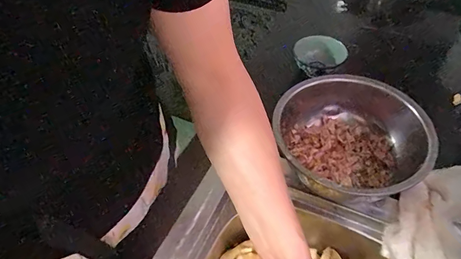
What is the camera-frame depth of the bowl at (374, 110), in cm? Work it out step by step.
Opposite edges: (274, 137), (438, 138)
Real size across the line of sight: about 28.0 cm
Apparent size = sqrt((438 - 274)^2 + (138 - 137)^2) = 164 px
Focal length: about 360 px
Distance = focal length * real size / apparent size = 360 * 28.0 / 164 = 61.5 cm
